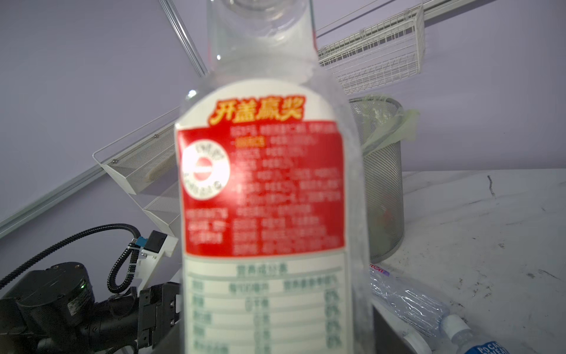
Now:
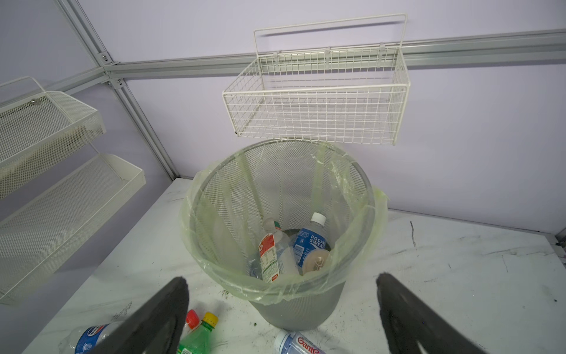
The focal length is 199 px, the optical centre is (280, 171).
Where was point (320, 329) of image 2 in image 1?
[384, 263]
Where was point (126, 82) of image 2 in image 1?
hidden
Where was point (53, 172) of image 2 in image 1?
hidden
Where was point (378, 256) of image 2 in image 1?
[447, 208]
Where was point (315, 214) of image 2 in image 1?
hidden
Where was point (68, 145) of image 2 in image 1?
hidden
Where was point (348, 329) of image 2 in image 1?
[412, 263]
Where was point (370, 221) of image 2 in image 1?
[397, 122]
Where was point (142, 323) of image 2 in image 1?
on the gripper
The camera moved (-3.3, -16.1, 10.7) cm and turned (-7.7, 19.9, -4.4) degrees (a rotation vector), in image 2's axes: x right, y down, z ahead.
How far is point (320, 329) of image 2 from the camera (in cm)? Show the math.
Match in image 1: (384, 263)
Lens distortion: small, but non-square pixels can throw off triangulation
Depth ≈ 40.0 cm
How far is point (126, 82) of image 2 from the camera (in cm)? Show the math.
Match in image 1: hidden, so can't triangulate
Depth ≈ 60.9 cm
